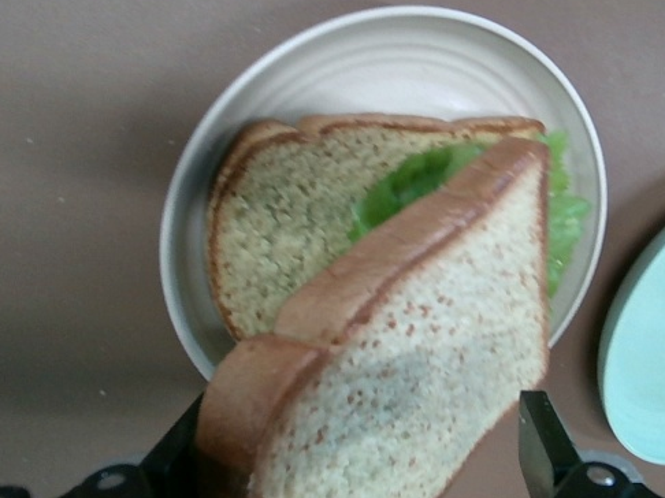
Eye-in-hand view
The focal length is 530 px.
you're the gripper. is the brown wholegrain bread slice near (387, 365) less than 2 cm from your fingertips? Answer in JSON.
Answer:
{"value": false}
